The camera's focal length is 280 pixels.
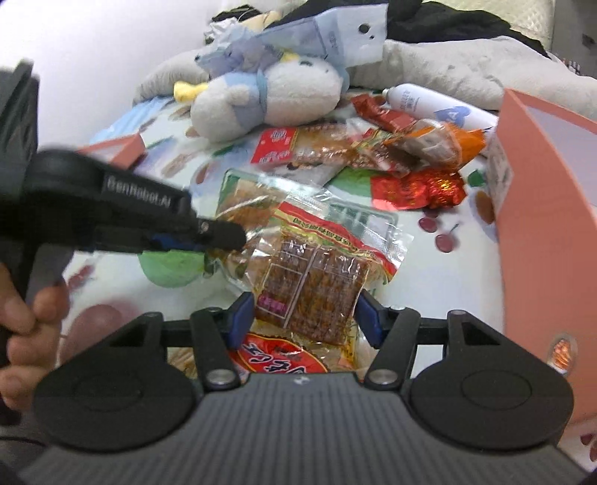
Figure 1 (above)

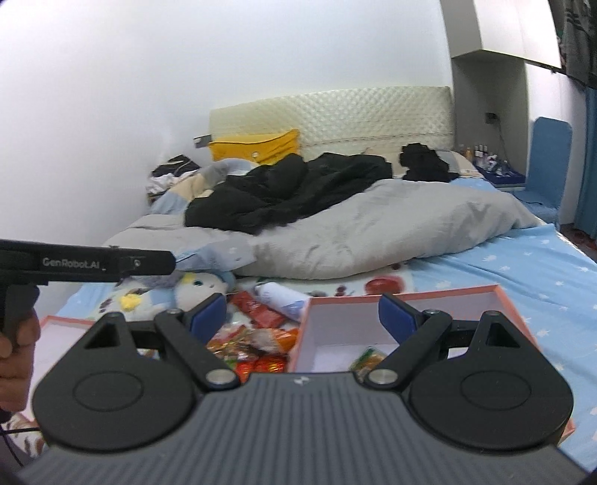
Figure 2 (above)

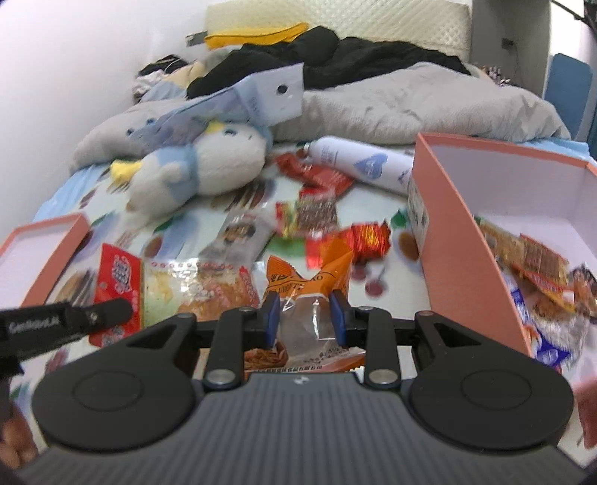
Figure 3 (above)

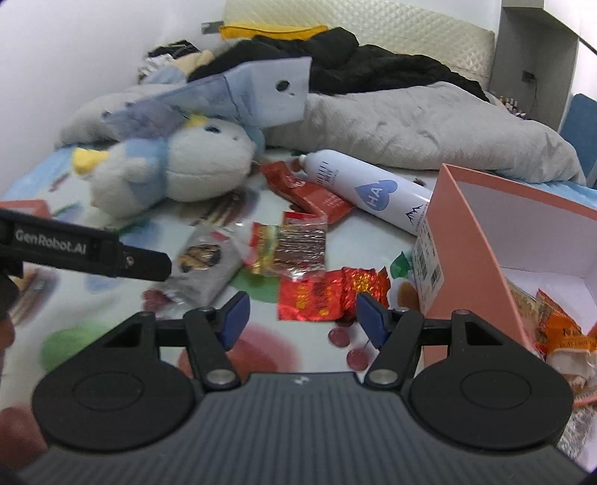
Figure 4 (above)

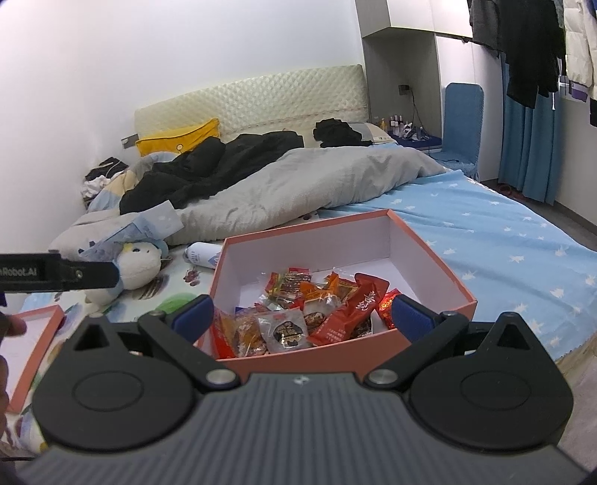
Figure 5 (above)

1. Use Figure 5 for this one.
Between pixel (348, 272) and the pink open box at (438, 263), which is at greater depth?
pixel (348, 272)
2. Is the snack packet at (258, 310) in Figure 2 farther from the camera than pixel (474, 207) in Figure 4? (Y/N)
Y
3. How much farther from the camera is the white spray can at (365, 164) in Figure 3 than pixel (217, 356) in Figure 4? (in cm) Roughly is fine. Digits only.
33
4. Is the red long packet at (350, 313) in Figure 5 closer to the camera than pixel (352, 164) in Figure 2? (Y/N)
Y
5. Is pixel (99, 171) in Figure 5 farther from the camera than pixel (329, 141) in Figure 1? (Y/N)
Y
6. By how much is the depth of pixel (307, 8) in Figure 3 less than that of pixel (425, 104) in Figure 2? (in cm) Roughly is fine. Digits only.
36
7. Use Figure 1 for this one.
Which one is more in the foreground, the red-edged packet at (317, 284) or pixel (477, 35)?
red-edged packet at (317, 284)
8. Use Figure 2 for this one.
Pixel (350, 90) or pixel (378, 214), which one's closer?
pixel (378, 214)
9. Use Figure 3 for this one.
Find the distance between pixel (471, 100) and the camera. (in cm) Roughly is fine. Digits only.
50
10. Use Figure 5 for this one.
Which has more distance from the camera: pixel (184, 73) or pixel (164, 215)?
pixel (184, 73)
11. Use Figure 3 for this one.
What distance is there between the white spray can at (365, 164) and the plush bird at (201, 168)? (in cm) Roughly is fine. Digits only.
24
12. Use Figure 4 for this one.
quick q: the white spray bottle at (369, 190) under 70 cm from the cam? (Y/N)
Y
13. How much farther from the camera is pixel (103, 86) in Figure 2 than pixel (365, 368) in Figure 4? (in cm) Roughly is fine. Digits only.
108
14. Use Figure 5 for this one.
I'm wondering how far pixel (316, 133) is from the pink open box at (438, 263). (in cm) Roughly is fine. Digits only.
145
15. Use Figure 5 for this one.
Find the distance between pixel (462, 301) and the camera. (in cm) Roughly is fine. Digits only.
30
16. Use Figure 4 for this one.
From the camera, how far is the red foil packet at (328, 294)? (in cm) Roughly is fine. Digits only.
25
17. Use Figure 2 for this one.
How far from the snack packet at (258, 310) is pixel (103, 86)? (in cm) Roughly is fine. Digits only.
179
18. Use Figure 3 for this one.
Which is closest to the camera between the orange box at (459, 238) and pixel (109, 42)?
orange box at (459, 238)
